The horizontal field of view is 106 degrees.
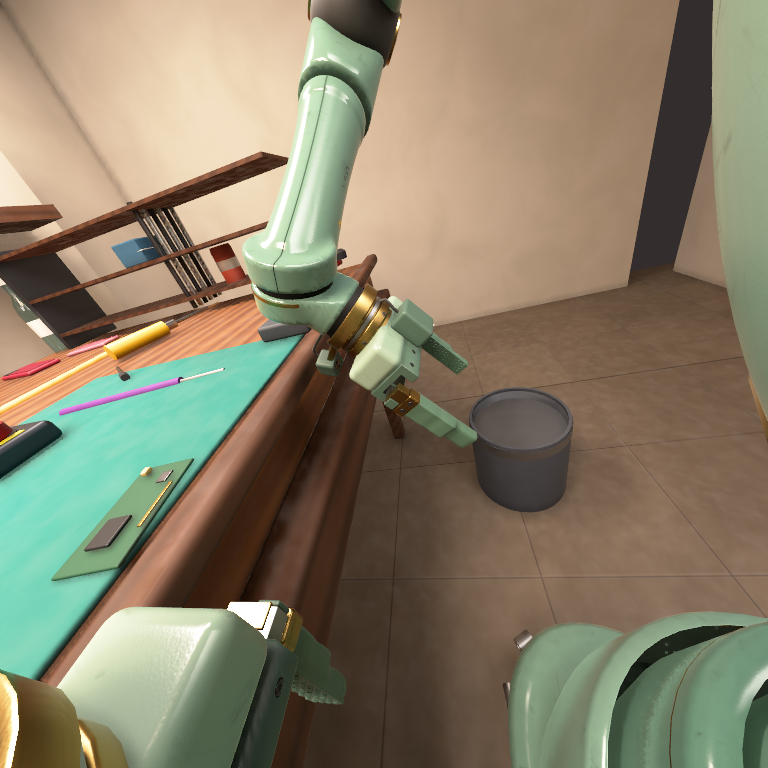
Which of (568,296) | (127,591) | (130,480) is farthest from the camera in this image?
(568,296)

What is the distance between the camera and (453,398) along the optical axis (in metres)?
1.444

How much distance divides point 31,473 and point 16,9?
2784 mm

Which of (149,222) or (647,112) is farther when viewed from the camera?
(647,112)

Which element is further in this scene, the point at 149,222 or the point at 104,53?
the point at 104,53

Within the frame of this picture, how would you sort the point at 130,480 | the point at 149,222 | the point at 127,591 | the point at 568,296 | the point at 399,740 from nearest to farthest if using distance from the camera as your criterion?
the point at 127,591
the point at 130,480
the point at 399,740
the point at 149,222
the point at 568,296

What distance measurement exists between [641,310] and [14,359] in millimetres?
3048

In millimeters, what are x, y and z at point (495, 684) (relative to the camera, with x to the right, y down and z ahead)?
(239, 643, 614)

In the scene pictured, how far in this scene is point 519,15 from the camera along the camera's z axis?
133.5 centimetres

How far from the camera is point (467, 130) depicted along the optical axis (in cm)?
157.6

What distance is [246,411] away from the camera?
326 mm

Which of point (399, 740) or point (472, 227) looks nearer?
point (399, 740)

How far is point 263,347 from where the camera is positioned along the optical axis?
48.2 centimetres

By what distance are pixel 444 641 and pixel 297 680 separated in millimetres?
770

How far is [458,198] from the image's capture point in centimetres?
175.3

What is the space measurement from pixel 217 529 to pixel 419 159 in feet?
6.752

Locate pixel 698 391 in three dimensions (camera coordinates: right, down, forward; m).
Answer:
(1.194, 0.028, 1.090)

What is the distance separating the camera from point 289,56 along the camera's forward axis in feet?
4.868

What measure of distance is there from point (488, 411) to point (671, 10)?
2025mm

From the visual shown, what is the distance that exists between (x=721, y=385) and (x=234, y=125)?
267.9 cm

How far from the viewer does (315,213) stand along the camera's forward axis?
24.7 centimetres

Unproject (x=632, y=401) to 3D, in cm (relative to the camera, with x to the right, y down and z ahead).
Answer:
(98.1, 6.9, 113.3)

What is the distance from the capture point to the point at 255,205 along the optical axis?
188.3 centimetres
